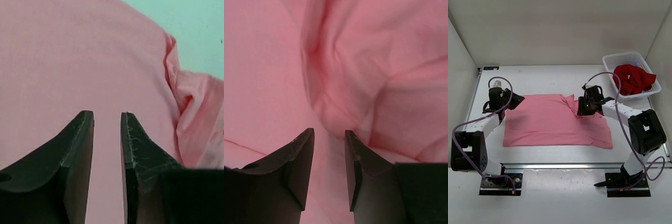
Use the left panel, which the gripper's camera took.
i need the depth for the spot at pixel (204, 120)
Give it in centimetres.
Maybe 47.6 cm.
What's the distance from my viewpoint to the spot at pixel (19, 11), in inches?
It's about 9.5 in away.
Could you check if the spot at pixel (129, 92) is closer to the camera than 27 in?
yes
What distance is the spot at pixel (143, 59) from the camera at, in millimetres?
Its depth is about 361 mm.
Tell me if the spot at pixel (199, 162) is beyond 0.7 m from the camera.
no
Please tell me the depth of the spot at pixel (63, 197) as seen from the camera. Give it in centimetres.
About 7.4 cm from the camera.
